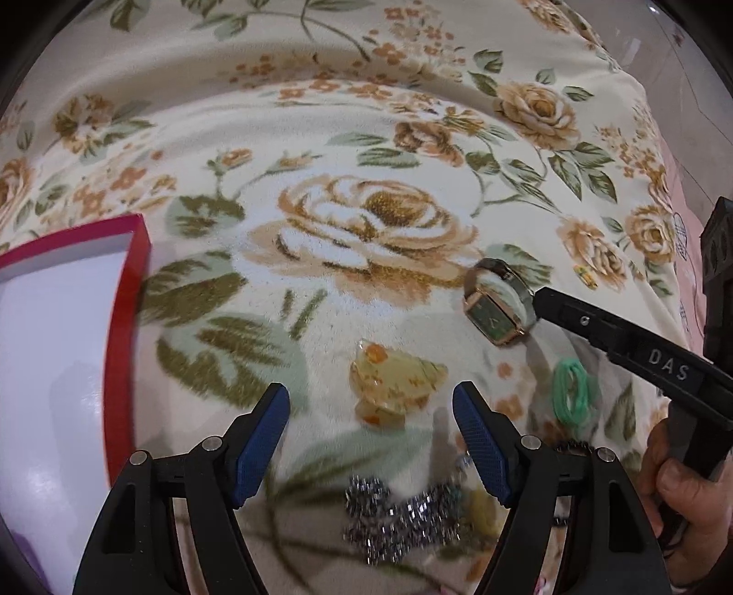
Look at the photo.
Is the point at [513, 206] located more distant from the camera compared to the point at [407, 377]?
Yes.
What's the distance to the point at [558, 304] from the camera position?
About 5.4 inches.
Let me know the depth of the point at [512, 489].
About 2.3 inches.
